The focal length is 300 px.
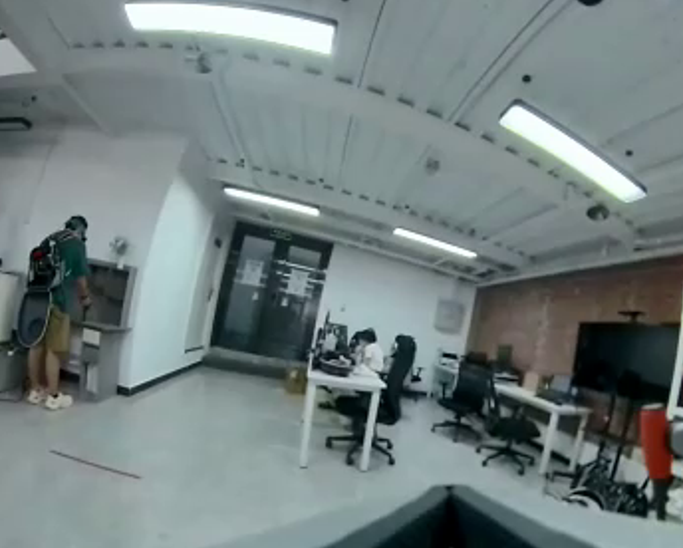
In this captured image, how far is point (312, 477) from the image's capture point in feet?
6.420

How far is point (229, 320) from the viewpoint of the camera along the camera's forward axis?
5.318 metres

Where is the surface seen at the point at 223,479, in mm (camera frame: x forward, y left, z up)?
(1763, 883, -1309)

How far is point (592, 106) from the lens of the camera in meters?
1.463

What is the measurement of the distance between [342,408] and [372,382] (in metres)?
0.463

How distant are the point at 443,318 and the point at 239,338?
3.666 metres

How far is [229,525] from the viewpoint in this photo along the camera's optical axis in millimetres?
1305

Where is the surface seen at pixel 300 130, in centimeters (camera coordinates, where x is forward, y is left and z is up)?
(302.3, 44.2, 141.5)

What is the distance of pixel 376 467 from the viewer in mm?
2212

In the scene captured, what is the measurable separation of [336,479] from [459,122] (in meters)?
2.975

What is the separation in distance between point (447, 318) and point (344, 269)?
2.095 m

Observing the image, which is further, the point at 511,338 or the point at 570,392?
the point at 511,338

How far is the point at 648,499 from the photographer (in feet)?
3.133

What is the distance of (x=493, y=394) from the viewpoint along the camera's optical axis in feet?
9.522

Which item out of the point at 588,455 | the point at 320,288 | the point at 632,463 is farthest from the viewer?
the point at 320,288

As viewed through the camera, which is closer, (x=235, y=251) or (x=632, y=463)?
(x=632, y=463)

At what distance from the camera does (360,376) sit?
8.389 feet

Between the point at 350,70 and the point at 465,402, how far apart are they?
3701mm

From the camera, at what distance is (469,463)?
2400 millimetres

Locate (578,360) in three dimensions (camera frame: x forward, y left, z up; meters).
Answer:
(2.385, -2.465, -0.842)

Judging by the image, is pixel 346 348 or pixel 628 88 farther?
pixel 346 348

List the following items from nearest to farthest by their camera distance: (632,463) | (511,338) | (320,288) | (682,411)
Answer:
(682,411), (632,463), (511,338), (320,288)

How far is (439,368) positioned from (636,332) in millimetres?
3375
